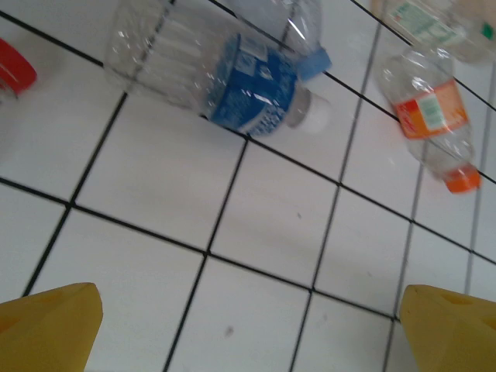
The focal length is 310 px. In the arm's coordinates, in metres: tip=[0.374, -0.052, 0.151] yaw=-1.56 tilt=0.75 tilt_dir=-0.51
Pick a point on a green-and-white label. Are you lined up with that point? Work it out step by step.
Green-and-white label: pixel (428, 30)
Going straight down, the gripper lands at: (167, 265)
Error right in the picture ~ 0.258 m
Error up in the picture ~ 0.240 m
Picture right, in the arm's axes = (cos(yaw), sin(yaw)) = (cos(-1.56), sin(-1.56)) = (0.011, -1.000)
Picture up, in the arm's axes = (-sin(yaw), cos(yaw)) = (1.000, 0.011)
Move = error right * picture right + error up * picture up = 0.258 * (0.011, -1.000) + 0.240 * (1.000, 0.011) = (0.243, -0.255) m
New position = tip + move = (0.374, -0.052) + (0.243, -0.255) = (0.617, -0.307) m
Distance to move = sqrt(0.243**2 + (-0.255)**2) = 0.352 m
Lined up (within 0.02 m)? 0.352 >= 0.02, so no
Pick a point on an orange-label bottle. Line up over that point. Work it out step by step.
Orange-label bottle: pixel (436, 112)
Going straight down, the gripper lands at: (167, 265)
Error right in the picture ~ 0.228 m
Error up in the picture ~ 0.134 m
Picture right, in the arm's axes = (cos(yaw), sin(yaw)) = (cos(-1.56), sin(-1.56)) = (0.011, -1.000)
Picture up, in the arm's axes = (-sin(yaw), cos(yaw)) = (1.000, 0.011)
Move = error right * picture right + error up * picture up = 0.228 * (0.011, -1.000) + 0.134 * (1.000, 0.011) = (0.137, -0.227) m
New position = tip + move = (0.374, -0.052) + (0.137, -0.227) = (0.511, -0.279) m
Distance to move = sqrt(0.137**2 + (-0.227)**2) = 0.265 m
Lined up already (within 0.02 m)? 0.265 >= 0.02, so no
